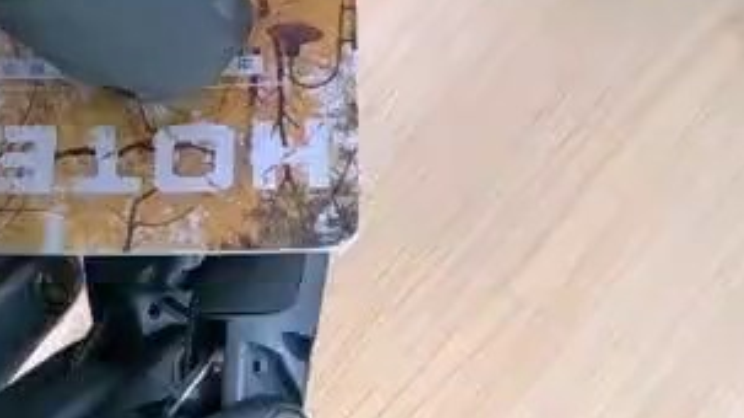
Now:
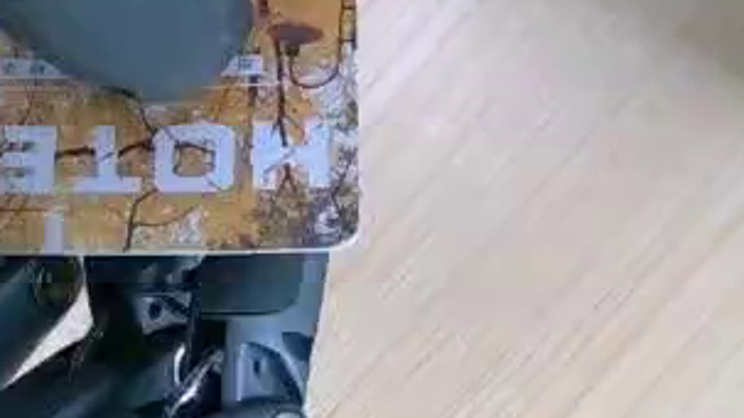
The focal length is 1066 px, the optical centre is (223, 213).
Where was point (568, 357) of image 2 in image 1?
[539, 191]
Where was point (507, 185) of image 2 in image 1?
[478, 25]
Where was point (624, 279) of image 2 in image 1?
[588, 115]
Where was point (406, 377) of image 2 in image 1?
[392, 208]
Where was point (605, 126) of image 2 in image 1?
out of view
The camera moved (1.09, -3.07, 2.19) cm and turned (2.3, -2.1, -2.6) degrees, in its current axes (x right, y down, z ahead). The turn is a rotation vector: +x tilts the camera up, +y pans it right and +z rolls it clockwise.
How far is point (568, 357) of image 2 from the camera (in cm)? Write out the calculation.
In image 1: (539, 191)
Lens distortion: small
Corrected for the turn = (539, 191) rotated by (-2.3, 2.1, 2.6) degrees = (582, 249)
Disparity in y = 249 - 357 = -108 px
Pixels from centre = 249 - 213 = 36 px
Depth = (focal length * move down - pixels from centre * move ahead) / disparity = (1066 * (-3.07) - 36 * 2.19) / (-108) = (-3272.62 - 78.84) / (-108) = -3351.46 / (-108) = 31.0 cm
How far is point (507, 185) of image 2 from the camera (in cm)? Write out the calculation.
In image 1: (478, 25)
Lens distortion: small
Corrected for the turn = (478, 25) rotated by (-2.3, 2.1, 2.6) degrees = (525, 80)
Disparity in y = 80 - 185 = -105 px
Pixels from centre = 80 - 213 = -133 px
Depth = (focal length * move down - pixels from centre * move ahead) / disparity = (1066 * (-3.07) - (-133) * 2.19) / (-105) = (-3272.62 - (-291.27)) / (-105) = -2981.35 / (-105) = 28.4 cm
